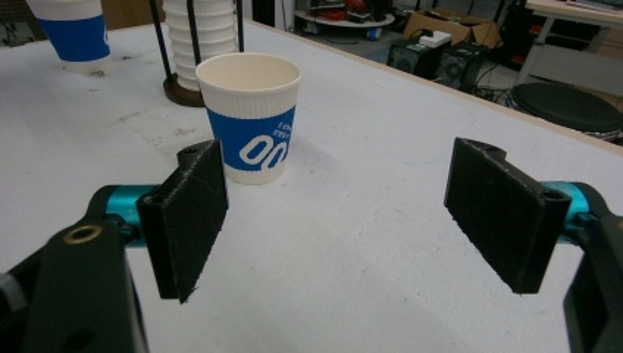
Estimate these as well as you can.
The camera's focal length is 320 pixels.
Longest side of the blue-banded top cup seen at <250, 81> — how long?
I'd guess 10.9cm.
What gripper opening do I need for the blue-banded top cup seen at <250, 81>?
I'd say 6.4cm.
